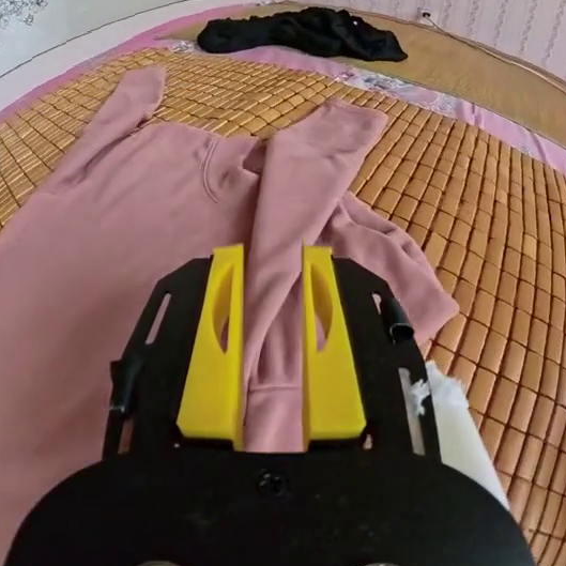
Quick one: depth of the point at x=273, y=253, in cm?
26.2
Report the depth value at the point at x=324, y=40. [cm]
63.5
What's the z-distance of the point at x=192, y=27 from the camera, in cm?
88.5
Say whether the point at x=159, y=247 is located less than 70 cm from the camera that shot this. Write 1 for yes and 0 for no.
1
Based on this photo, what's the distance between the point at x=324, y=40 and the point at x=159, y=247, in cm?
73.7
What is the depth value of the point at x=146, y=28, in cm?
83.5
